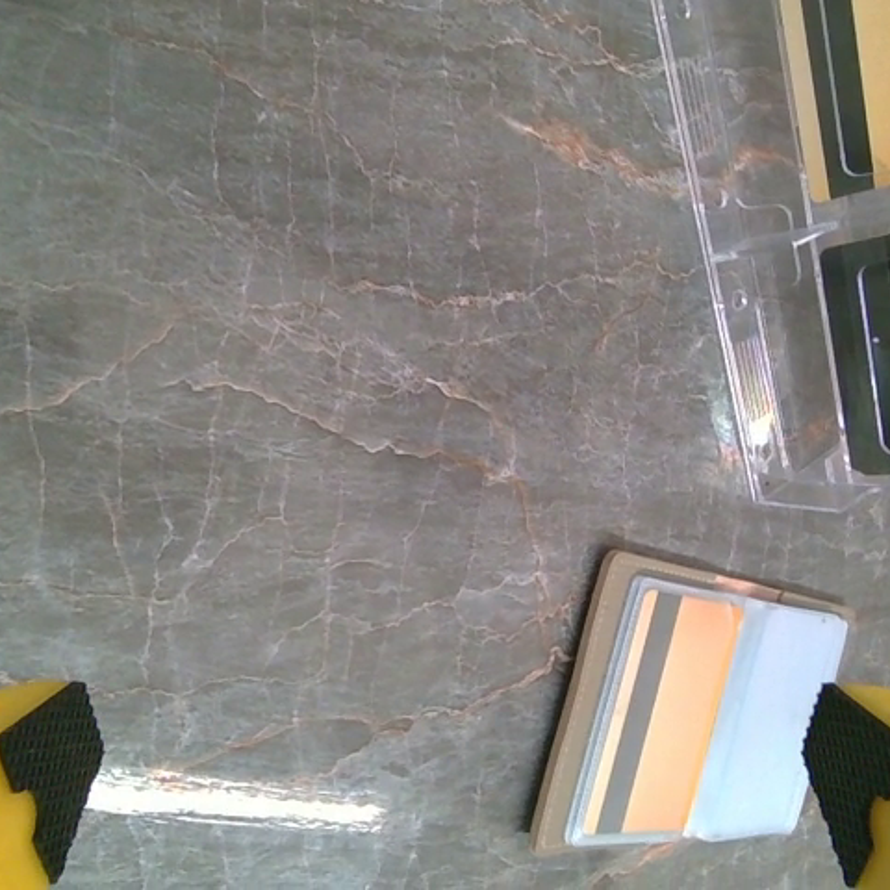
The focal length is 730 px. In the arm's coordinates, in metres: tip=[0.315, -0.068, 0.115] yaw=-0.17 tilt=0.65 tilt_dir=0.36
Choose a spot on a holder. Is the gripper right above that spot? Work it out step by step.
Holder: at (785, 279)
Going straight down, the gripper lands at: (225, 540)
Offset right in the picture ≈ 0.215 m
Offset up in the picture ≈ 0.069 m
Picture right, in the arm's axes = (cos(yaw), sin(yaw)) = (cos(-0.17), sin(-0.17)) = (0.986, -0.169)
Picture up, in the arm's axes = (-sin(yaw), cos(yaw)) = (0.169, 0.986)
Move = offset right · picture right + offset up · picture up = 0.215 · (0.986, -0.169) + 0.069 · (0.169, 0.986) = (0.224, 0.032) m
Target = tip + move = (0.315, -0.068) + (0.224, 0.032) = (0.539, -0.036) m
Distance to move = √(0.224² + 0.032²) = 0.226 m
Lined up (within 0.02 m)? 0.226 ≥ 0.02, so no
